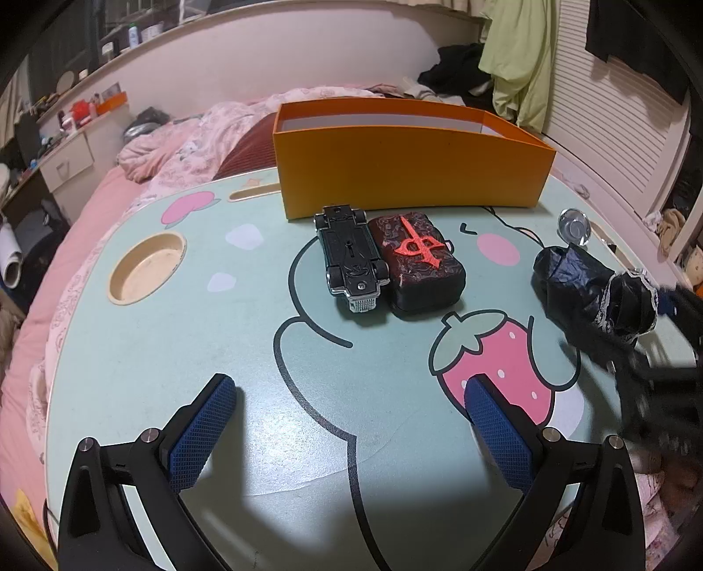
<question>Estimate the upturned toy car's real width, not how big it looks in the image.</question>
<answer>2.7 centimetres</answer>
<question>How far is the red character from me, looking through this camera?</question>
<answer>12.8 centimetres</answer>
